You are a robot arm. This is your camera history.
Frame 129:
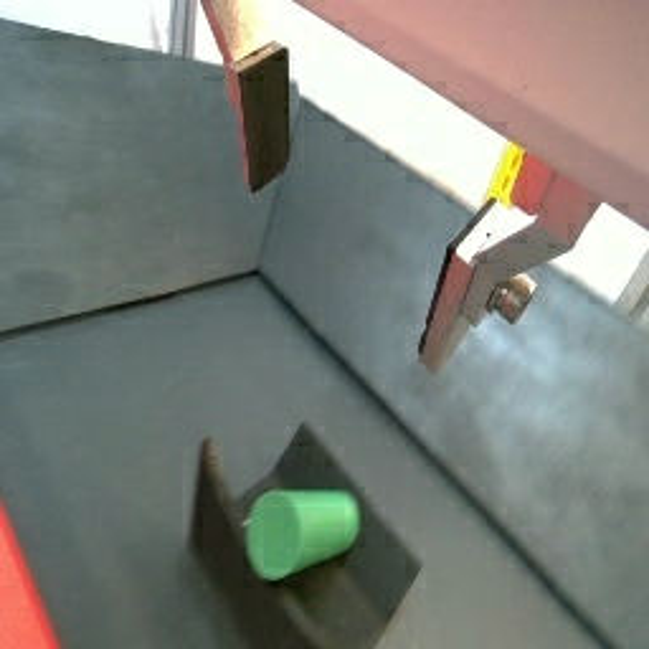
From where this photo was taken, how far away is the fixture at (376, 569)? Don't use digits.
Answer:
twenty-eight centimetres
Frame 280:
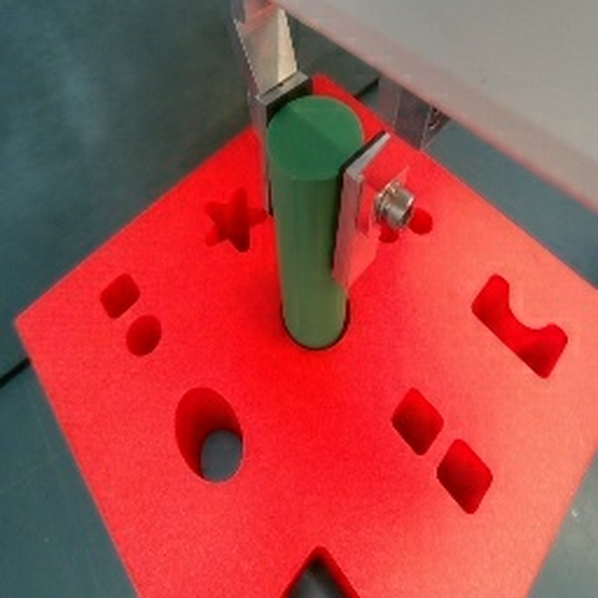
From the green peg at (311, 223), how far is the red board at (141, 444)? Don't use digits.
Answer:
eleven centimetres
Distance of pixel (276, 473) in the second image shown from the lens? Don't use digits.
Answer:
sixteen centimetres
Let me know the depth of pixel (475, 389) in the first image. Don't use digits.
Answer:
forty centimetres
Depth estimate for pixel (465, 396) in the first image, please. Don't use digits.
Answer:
forty centimetres
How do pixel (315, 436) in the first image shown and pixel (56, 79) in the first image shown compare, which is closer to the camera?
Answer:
pixel (315, 436) in the first image shown
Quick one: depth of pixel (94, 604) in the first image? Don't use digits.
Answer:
twenty-three centimetres
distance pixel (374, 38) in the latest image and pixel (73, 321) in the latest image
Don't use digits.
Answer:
eighteen centimetres
